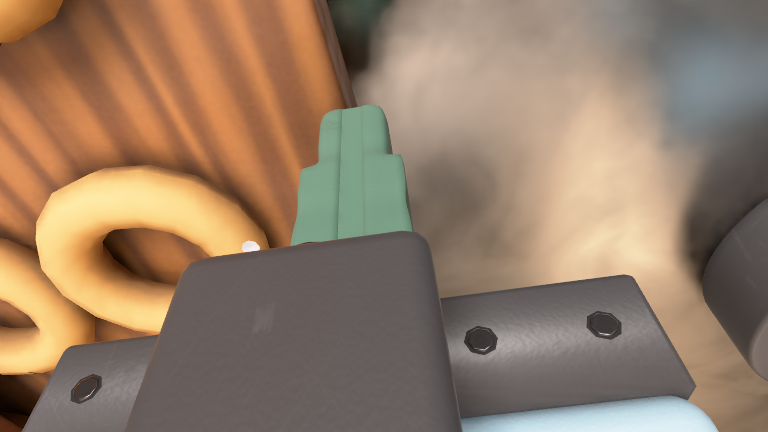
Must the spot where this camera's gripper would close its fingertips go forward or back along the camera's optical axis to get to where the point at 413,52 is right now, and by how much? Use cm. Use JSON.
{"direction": "forward", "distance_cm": 1.9}

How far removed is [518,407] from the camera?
61mm

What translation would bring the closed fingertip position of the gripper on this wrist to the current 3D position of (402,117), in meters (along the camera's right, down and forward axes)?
(0.016, -0.017, 0.038)

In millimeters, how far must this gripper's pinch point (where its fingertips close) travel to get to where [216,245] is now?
63

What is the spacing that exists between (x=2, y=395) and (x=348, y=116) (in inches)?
10.95

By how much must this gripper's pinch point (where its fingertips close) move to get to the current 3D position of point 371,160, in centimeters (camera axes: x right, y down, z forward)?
(0.5, 1.0, -3.4)

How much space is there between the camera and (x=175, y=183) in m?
0.16

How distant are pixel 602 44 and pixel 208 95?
0.14m

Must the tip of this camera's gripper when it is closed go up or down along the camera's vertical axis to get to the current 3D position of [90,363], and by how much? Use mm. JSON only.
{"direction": "down", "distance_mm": 48}

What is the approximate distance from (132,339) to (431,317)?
57 millimetres

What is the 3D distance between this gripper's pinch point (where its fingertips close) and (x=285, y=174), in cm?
3.4

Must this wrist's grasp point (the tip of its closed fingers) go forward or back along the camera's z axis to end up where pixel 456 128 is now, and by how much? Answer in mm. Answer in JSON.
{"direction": "forward", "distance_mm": 42}

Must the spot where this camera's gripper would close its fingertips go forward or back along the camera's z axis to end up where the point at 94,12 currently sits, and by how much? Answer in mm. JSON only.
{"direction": "back", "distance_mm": 23}

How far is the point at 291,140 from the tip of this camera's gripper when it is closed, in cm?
2.6

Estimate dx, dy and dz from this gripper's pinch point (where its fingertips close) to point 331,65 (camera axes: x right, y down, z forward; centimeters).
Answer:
(-0.8, -2.3, -0.9)

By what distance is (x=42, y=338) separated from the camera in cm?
20.3

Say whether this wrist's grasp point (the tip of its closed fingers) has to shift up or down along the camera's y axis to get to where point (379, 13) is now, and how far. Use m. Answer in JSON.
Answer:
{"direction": "up", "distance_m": 0.048}

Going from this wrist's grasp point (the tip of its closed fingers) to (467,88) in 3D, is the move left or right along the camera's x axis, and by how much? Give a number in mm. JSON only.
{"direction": "right", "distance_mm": 42}

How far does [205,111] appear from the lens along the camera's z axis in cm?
15.5

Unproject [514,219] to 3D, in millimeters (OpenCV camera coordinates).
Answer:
(66, 2, 235)
